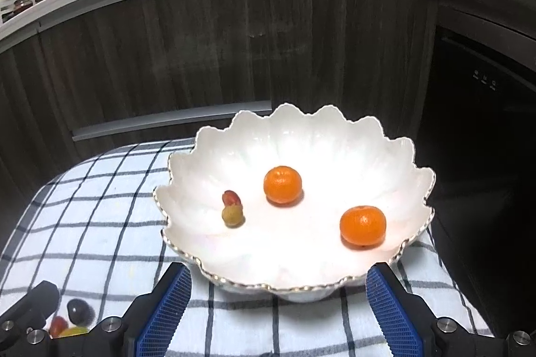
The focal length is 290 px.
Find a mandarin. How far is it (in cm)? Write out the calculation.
Location: (362, 224)
Opposite edges: (339, 226), (386, 226)
Span in the image = 386 - 339 = 47 px
True span ≈ 4.5 cm
Distance from the camera = focal length × true span / span in the image = 290 × 4.5 / 47 = 27.8 cm
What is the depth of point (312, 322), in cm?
23.0
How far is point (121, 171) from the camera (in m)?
0.41
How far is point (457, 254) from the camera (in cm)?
60.2
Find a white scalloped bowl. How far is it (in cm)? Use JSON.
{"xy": [286, 252], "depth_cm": 28.5}
